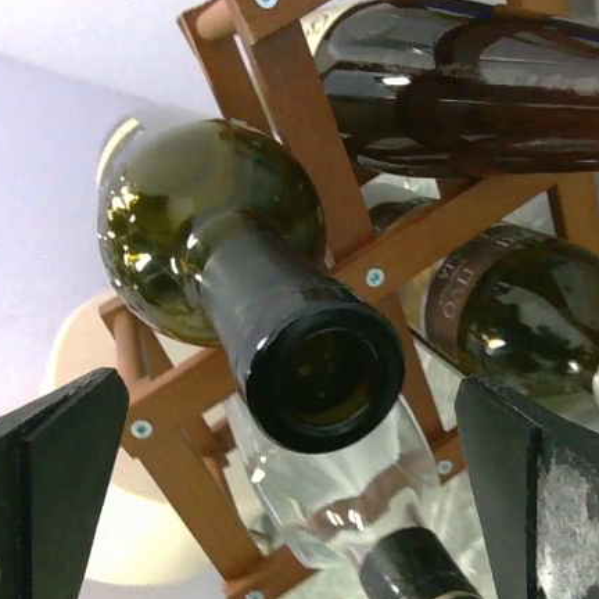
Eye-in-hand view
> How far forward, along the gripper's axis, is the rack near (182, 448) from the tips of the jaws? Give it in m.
0.031 m
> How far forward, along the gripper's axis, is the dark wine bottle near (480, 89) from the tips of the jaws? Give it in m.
0.093 m
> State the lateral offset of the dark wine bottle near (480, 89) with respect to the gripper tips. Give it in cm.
5.8 cm to the right
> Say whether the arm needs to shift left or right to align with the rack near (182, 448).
Left
